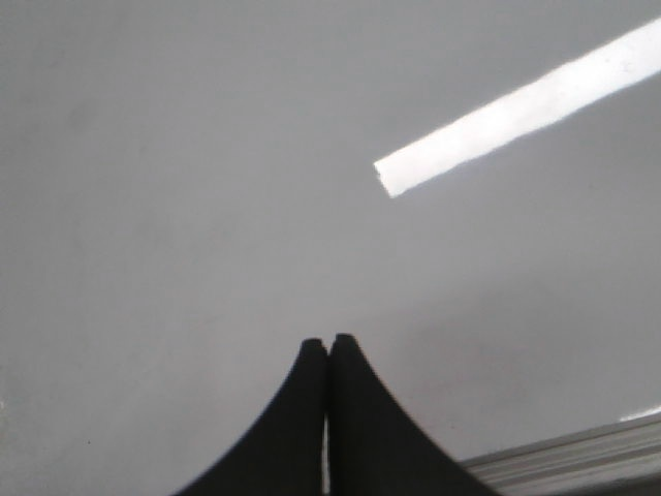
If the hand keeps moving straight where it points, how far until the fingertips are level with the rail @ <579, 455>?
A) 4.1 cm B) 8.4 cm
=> A
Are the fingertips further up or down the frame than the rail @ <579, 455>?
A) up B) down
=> A
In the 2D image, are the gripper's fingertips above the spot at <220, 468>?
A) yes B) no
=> A
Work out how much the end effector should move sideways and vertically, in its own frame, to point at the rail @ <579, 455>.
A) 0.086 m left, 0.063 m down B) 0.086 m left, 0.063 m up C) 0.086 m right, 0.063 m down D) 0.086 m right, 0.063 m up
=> C
